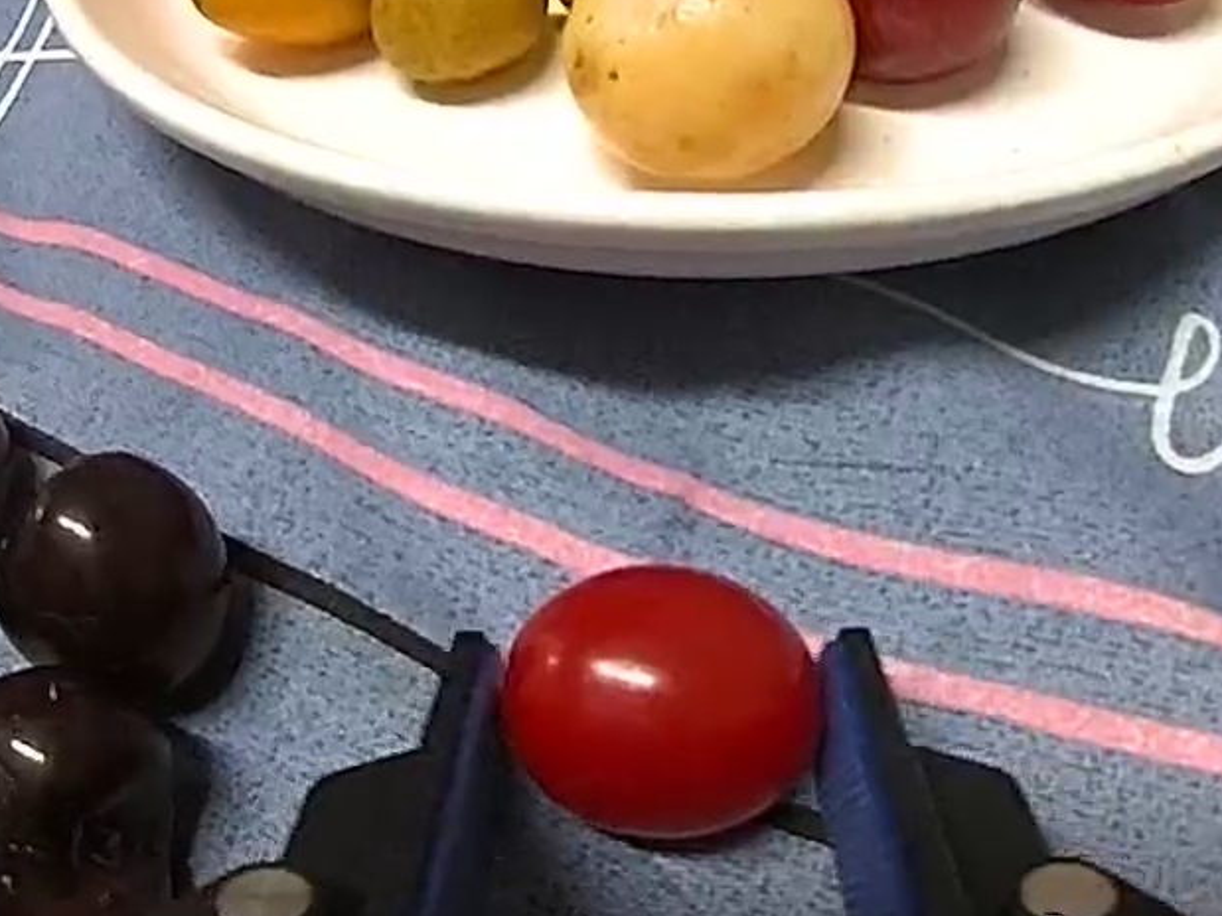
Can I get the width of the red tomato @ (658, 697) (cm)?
3.0 centimetres
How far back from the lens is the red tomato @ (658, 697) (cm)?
10.7 centimetres
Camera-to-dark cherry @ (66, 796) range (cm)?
10.1 centimetres
